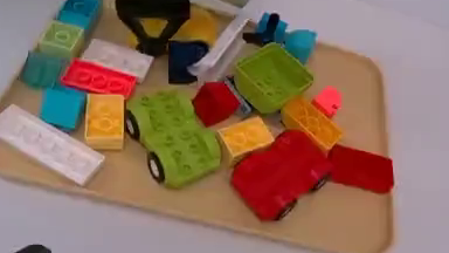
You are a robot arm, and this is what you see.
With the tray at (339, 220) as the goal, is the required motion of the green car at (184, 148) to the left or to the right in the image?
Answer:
right
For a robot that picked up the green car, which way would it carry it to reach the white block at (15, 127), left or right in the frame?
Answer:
left
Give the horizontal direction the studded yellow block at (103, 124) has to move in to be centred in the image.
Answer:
right
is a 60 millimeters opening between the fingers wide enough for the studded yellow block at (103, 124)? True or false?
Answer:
true
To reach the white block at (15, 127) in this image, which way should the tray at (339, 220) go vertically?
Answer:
up
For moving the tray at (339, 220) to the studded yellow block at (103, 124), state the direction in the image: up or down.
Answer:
up
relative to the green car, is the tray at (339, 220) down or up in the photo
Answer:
down
